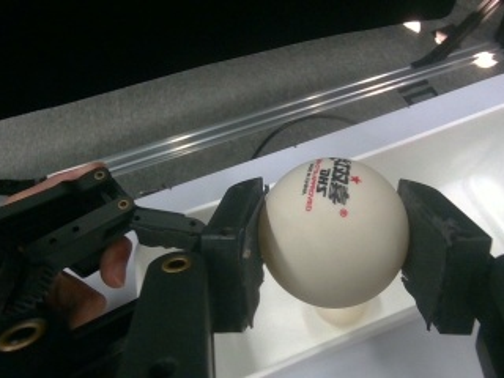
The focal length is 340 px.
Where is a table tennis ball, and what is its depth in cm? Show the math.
Pixel: (334, 230)
Edges: (260, 233), (407, 233)
Span in pixels = 407 − 260 = 147 px
True span ≈ 3.7 cm
Distance = focal length × true span ÷ span in pixels = 340 × 3.7 ÷ 147 = 8.6 cm
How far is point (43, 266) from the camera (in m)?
0.16
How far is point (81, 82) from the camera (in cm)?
113.5
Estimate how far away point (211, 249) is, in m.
0.07
